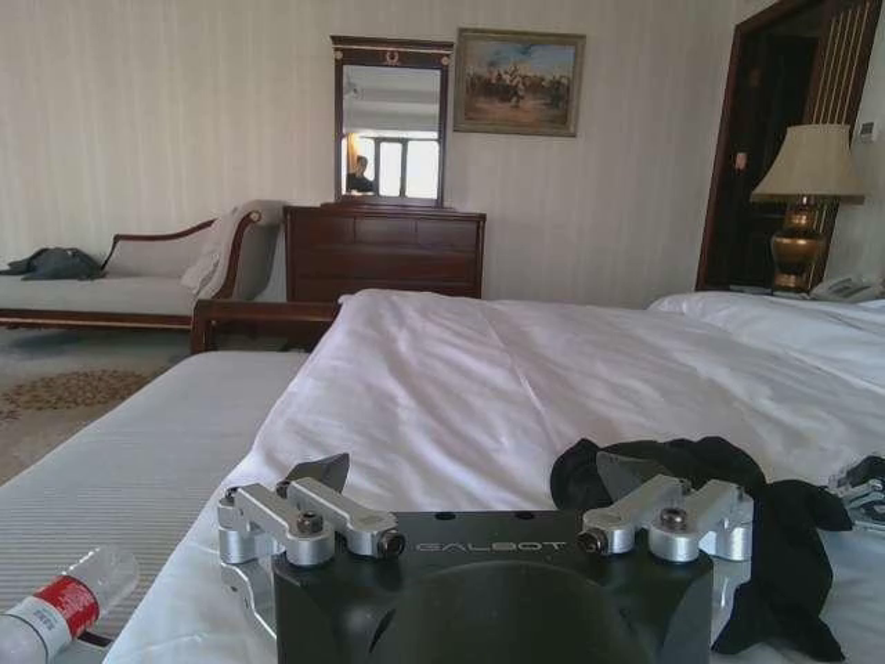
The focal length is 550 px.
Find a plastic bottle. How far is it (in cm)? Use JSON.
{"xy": [56, 609], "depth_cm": 53.3}
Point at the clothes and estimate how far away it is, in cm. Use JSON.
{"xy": [781, 531], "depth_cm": 44.4}
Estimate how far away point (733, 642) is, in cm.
38.4
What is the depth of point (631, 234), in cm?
374.7
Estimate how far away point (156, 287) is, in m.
3.045
